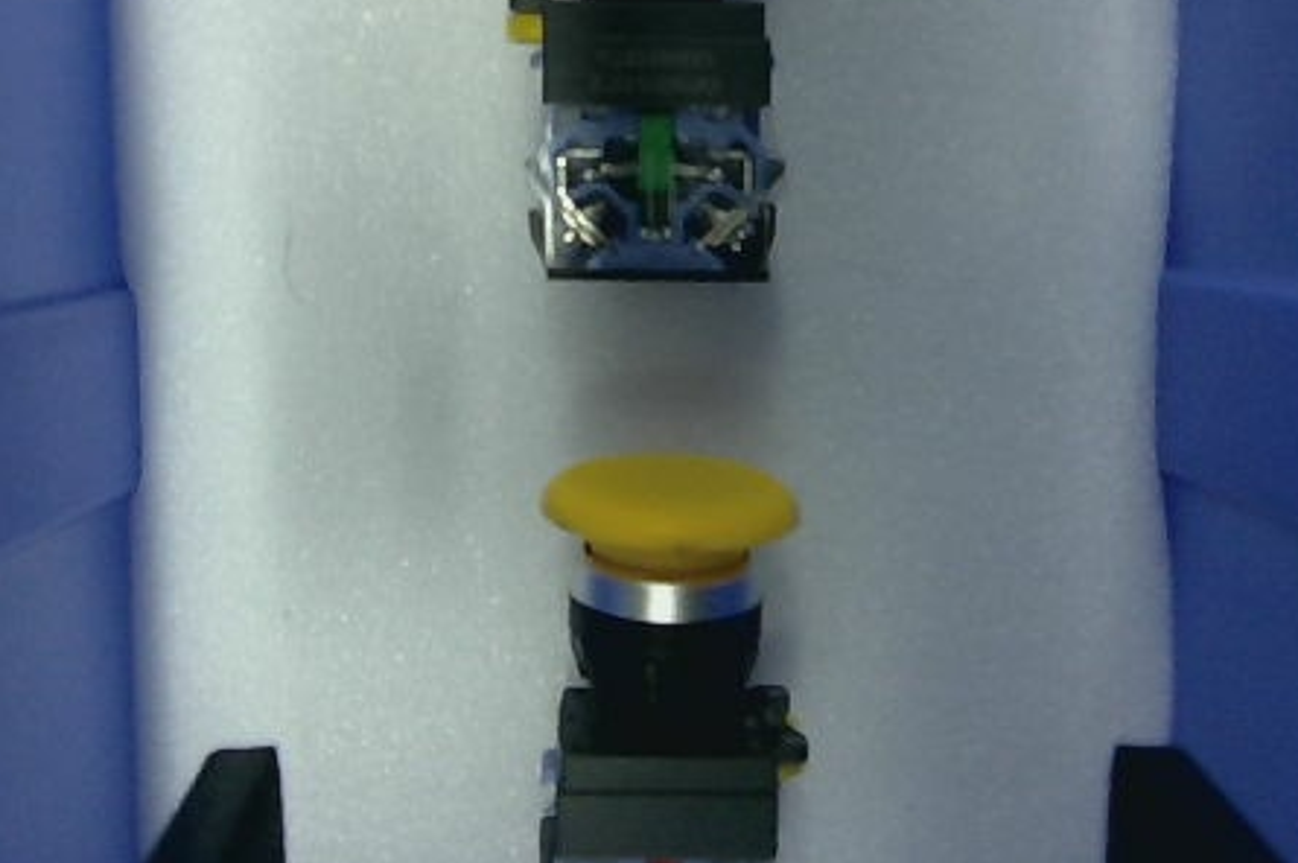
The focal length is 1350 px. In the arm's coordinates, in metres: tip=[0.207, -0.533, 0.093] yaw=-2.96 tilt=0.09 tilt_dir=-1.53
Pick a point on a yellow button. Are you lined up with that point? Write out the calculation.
Yellow button: at (657, 514)
Spot straight below the gripper: (687, 680)
Offset right in the image ≈ -0.004 m
Offset up in the image ≈ 0.025 m
Image right, in the arm's axes = (cos(yaw), sin(yaw)) = (cos(-2.96), sin(-2.96)) = (-0.984, -0.181)
Image up, in the arm's axes = (-sin(yaw), cos(yaw)) = (0.181, -0.984)
Move = offset right × image right + offset up × image up = -0.004 × (-0.984, -0.181) + 0.025 × (0.181, -0.984) = (0.008, -0.024) m
Target = tip + move = (0.207, -0.533) + (0.008, -0.024) = (0.215, -0.557) m
Distance to move = √(0.008² + (-0.024)²) = 0.025 m
Lined up (within 0.02 m)? 0.025 ≥ 0.02, so no
